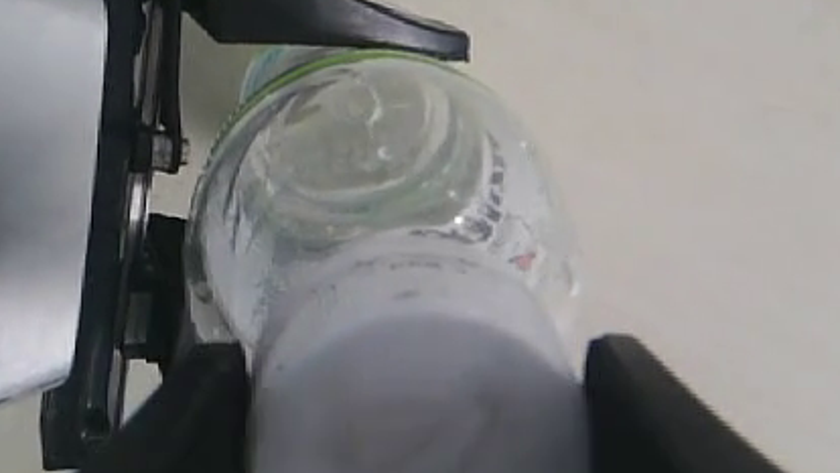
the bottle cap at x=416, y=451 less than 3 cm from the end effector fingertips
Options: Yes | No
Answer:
Yes
